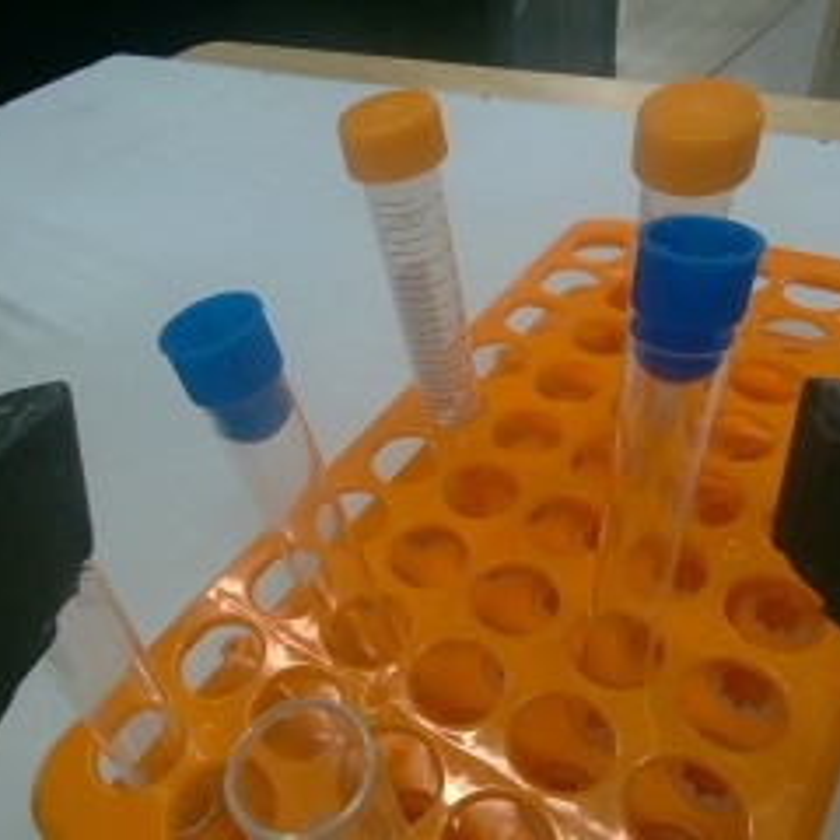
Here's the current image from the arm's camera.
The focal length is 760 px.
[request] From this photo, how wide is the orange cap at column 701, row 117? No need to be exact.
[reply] I'd say 0.02 metres.
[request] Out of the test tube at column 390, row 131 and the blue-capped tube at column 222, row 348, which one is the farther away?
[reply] The test tube is farther.
